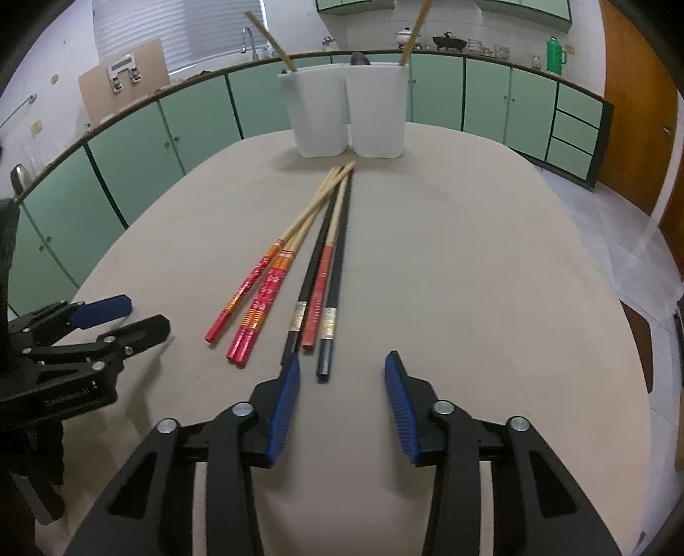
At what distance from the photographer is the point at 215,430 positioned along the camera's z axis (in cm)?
6.1

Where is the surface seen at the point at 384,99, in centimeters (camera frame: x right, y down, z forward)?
(4.4, -20.4, 22.2)

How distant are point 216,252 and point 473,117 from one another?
7.121ft

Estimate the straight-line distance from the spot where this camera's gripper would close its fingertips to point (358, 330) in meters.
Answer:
0.02

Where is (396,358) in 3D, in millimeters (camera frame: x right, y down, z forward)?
(24, 29, 111)

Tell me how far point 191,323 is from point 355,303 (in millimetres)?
107

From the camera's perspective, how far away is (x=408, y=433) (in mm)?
71

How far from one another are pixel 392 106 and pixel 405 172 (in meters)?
0.08

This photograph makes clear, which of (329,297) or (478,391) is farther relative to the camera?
(329,297)

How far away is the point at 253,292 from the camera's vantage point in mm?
162

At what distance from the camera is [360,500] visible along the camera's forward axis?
0.266ft

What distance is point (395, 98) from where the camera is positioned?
0.22m

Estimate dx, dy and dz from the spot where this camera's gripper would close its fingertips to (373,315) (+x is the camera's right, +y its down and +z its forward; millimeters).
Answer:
(16, -24, 12)

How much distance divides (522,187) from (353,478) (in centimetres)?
30.7

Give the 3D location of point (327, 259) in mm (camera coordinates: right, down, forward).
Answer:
(-9, -21, 168)

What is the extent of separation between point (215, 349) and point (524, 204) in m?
0.29

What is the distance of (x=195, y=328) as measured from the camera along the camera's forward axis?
0.484ft

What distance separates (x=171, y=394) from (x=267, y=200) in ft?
0.63

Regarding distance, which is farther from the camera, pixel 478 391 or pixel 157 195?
pixel 157 195

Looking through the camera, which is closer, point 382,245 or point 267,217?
point 382,245

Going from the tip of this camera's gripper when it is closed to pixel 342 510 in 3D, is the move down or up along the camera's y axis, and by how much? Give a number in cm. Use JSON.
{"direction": "down", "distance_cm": 5.2}

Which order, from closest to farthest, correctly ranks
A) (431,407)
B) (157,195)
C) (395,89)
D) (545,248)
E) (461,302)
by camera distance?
(431,407), (461,302), (545,248), (395,89), (157,195)

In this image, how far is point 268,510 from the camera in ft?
0.26

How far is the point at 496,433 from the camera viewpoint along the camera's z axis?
0.207 ft

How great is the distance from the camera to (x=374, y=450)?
0.313 ft

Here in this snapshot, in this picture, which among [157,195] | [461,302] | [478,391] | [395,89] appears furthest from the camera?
[157,195]

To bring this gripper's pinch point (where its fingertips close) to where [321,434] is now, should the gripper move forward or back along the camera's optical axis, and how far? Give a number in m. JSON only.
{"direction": "back", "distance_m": 0.027}
